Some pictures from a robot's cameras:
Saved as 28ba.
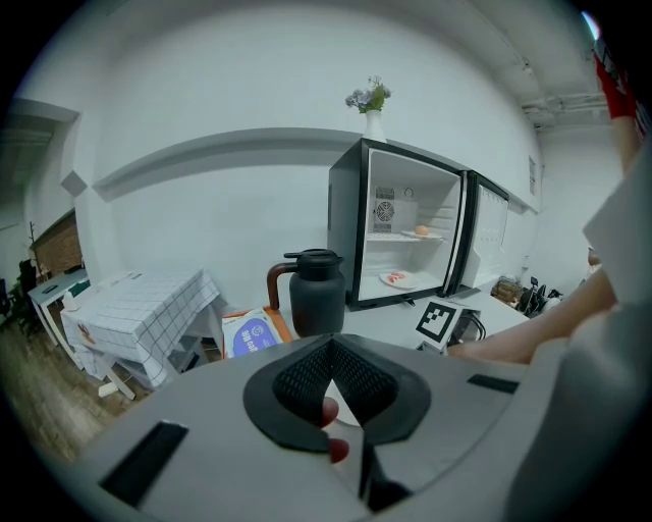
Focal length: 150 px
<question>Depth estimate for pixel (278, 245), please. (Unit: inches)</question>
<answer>36.9 inches.</answer>
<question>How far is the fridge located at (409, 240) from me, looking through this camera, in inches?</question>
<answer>18.8 inches.</answer>
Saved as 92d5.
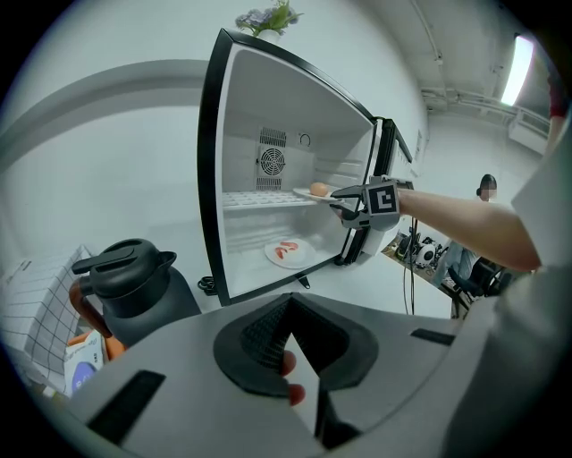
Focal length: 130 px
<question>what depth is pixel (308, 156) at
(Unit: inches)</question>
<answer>18.3 inches.</answer>
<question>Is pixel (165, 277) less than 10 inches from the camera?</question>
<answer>Yes.</answer>
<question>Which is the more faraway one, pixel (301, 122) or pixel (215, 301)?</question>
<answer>Pixel (301, 122).</answer>
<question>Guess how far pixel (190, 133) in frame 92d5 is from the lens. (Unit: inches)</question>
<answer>19.0 inches.</answer>
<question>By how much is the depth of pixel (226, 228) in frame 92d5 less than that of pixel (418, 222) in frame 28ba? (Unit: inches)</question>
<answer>9.1 inches.</answer>
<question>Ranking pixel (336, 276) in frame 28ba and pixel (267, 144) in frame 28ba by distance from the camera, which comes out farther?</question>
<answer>Pixel (267, 144) in frame 28ba.</answer>
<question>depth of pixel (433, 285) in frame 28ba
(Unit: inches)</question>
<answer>20.6 inches.</answer>
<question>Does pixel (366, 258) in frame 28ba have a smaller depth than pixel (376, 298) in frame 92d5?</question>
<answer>No.</answer>
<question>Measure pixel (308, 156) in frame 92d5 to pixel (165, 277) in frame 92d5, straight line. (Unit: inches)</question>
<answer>20.6 inches.</answer>
